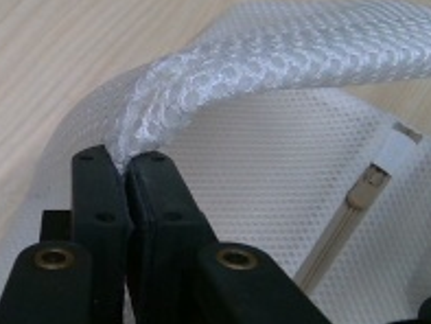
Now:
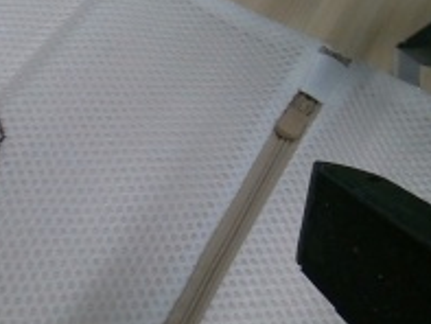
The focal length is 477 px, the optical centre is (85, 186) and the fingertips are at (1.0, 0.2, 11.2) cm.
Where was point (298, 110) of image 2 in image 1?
[368, 182]
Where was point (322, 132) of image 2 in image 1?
[387, 202]
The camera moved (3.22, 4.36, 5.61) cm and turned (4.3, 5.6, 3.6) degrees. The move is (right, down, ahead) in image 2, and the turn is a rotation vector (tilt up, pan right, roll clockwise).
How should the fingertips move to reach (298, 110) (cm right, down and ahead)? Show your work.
Same point in image 1: (368, 182)
Lens distortion: small
Without the rotation = (368, 182) rotated by (-4.3, -5.6, -3.6) degrees = (309, 202)
Parallax in y = 202 - 110 = 92 px
Pixels from centre = 202 - 186 = 16 px
Depth = (focal length × move down - pixels from centre × move ahead) / parallax = (477 × 4.36 - 16 × 5.61) / 92 = (2079.72 - 89.76) / 92 = 1989.96 / 92 = 21.6 cm
Right of the camera = (x - centre x) × depth / focal length = (298 - 85) × 21.6 / 477 = 9.6 cm
Down from the camera = (y - centre y) × depth / focal length = (110 - 186) × 21.6 / 477 = -3.4 cm
From the fingertips = (right, down, depth) - fingertips = (9.6, -3.4, 21.6) - (1.0, 0.2, 11.2) = (8.6, -3.6, 10.4) cm
Between the fingers? no
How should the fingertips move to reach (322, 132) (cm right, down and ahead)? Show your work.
Same point in image 1: (387, 202)
Lens distortion: small
Without the rotation = (387, 202) rotated by (-4.3, -5.6, -3.6) degrees = (328, 219)
Parallax in y = 219 - 132 = 87 px
Pixels from centre = 219 - 186 = 33 px
Depth = (focal length × move down - pixels from centre × move ahead) / parallax = (477 × 4.36 - 33 × 5.61) / 87 = (2079.72 - 185.13) / 87 = 1894.59 / 87 = 21.8 cm
Right of the camera = (x - centre x) × depth / focal length = (322 - 85) × 21.8 / 477 = 10.8 cm
Down from the camera = (y - centre y) × depth / focal length = (132 - 186) × 21.8 / 477 = -2.5 cm
From the fingertips = (right, down, depth) - fingertips = (10.8, -2.5, 21.8) - (1.0, 0.2, 11.2) = (9.8, -2.7, 10.6) cm
Between the fingers? no
